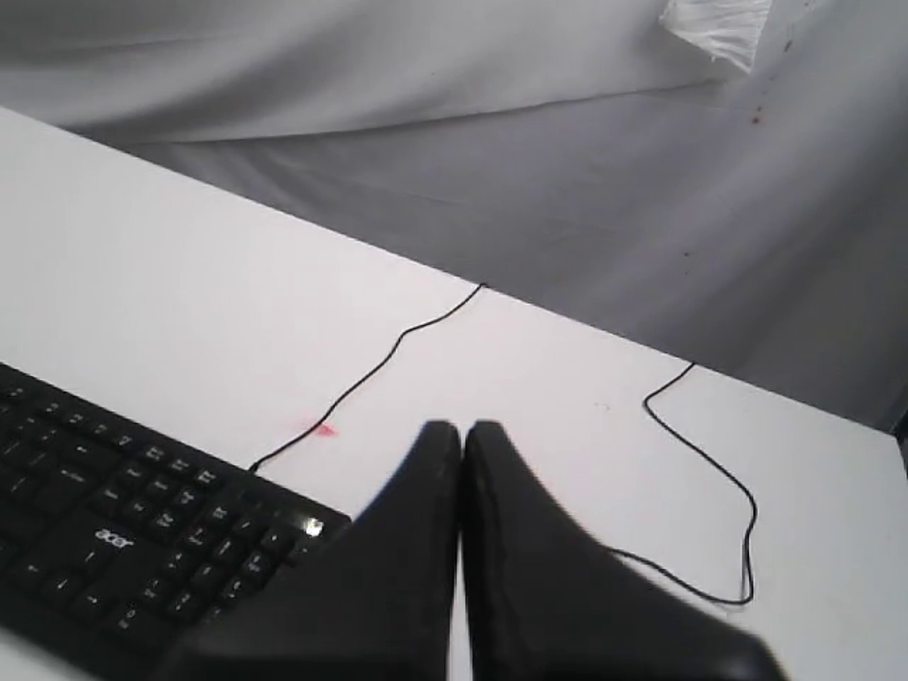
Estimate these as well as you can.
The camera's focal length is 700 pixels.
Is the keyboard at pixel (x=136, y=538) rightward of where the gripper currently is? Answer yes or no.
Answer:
No.
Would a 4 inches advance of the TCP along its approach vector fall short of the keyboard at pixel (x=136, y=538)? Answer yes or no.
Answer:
Yes.
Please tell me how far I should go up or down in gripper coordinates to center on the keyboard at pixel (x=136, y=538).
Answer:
Down 7.4 inches.
